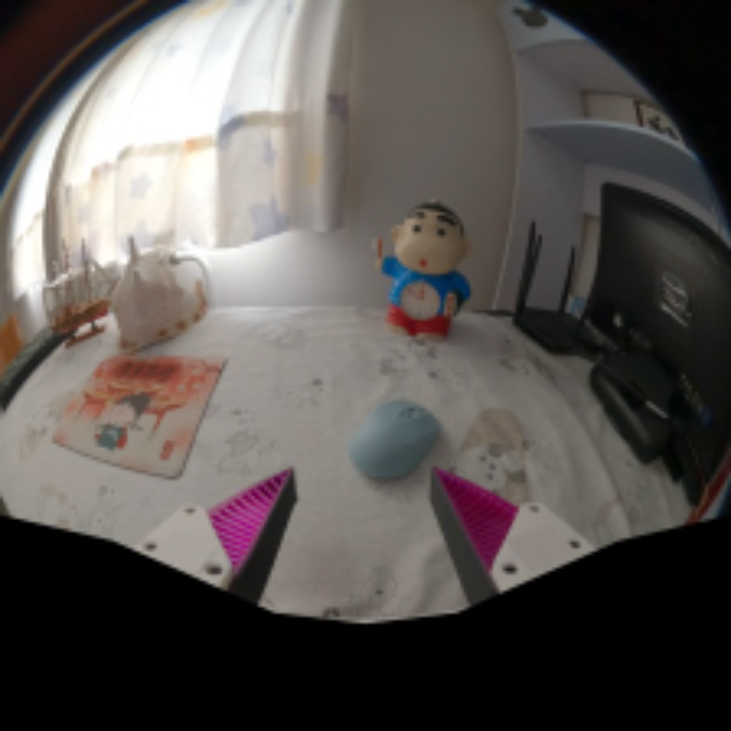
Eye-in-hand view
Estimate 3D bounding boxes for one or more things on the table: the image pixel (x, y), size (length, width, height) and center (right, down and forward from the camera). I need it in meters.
- blue computer mouse: [396, 438]; [0.073, 0.053, 0.046]; [0.027, 0.070, 0.246] m

